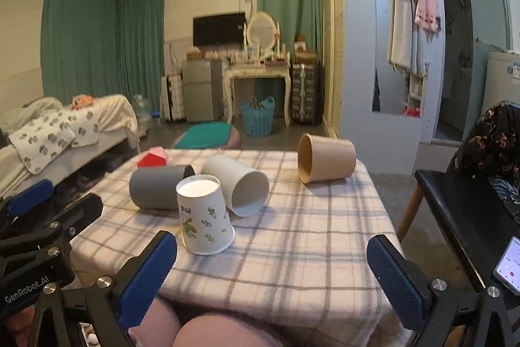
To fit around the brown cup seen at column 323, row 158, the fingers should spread 2.9 in.
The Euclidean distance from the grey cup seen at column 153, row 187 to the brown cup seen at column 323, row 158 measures 10.9 in.
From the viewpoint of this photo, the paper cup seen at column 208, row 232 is 9.9 in away.
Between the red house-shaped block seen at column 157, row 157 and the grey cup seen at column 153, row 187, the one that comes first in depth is the grey cup.
